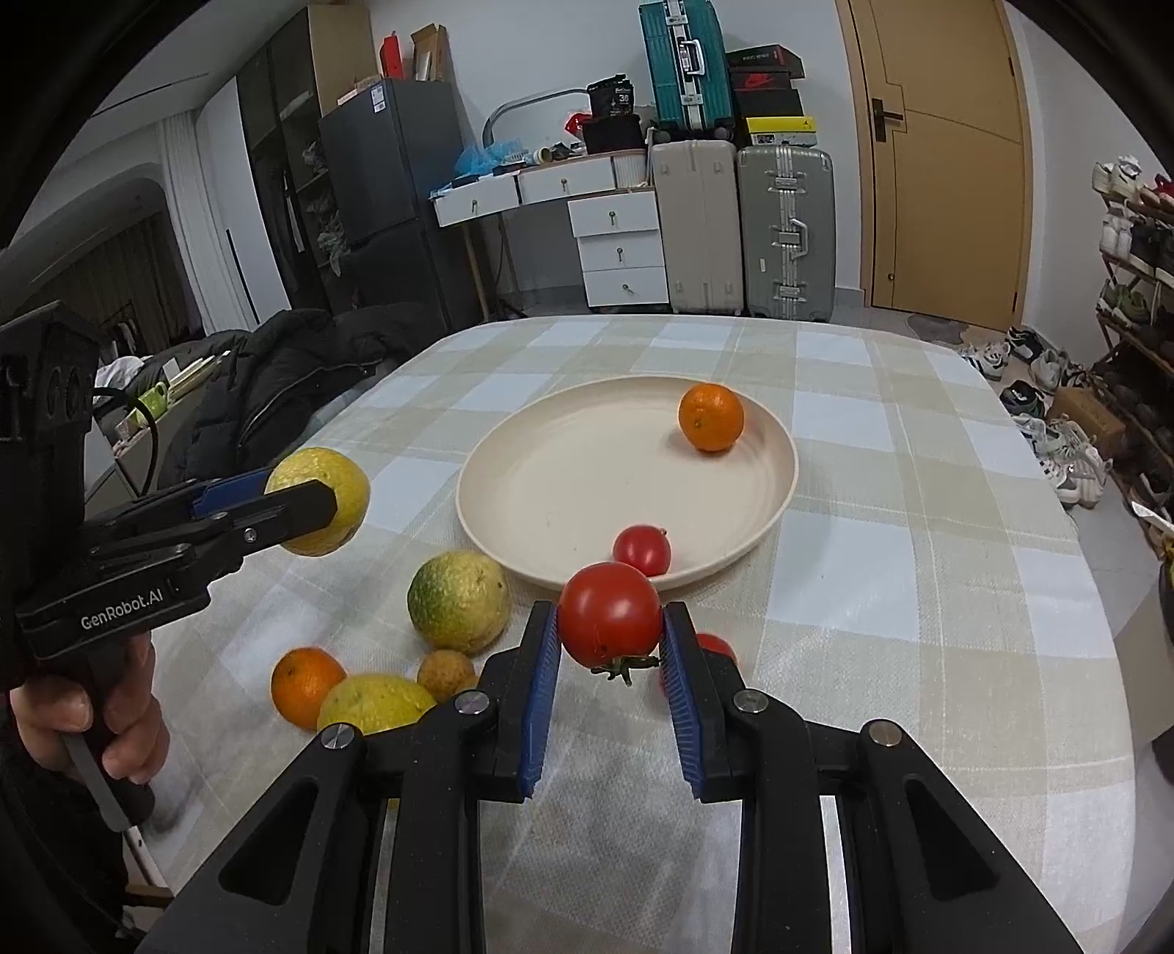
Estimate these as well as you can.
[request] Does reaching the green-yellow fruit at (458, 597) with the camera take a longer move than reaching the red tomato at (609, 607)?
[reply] yes
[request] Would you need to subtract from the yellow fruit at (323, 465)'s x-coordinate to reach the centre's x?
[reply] no
